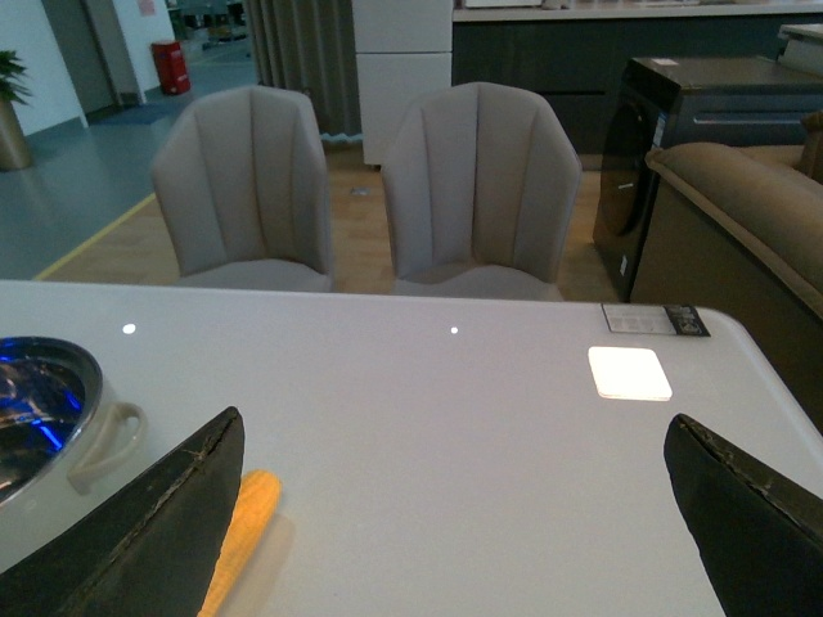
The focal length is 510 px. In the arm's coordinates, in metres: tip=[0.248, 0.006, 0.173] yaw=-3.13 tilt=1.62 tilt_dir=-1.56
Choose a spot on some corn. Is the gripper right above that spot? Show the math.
Corn: pixel (243, 521)
Going straight down, the gripper lands: below the image
Error right in the image ≈ -0.156 m
Error up in the image ≈ 0.218 m
Image right, in the arm's axes = (cos(yaw), sin(yaw)) = (cos(-3.13), sin(-3.13)) = (-1.000, -0.012)
Image up, in the arm's axes = (-sin(yaw), cos(yaw)) = (0.012, -1.000)
Move = error right · image right + error up · image up = -0.156 · (-1.000, -0.012) + 0.218 · (0.012, -1.000) = (0.159, -0.216) m
Target = tip + move = (0.248, 0.006) + (0.159, -0.216) = (0.407, -0.210) m
Distance to move = √(0.159² + (-0.216)²) = 0.268 m
Lined up (within 0.02 m)? 0.268 ≥ 0.02, so no
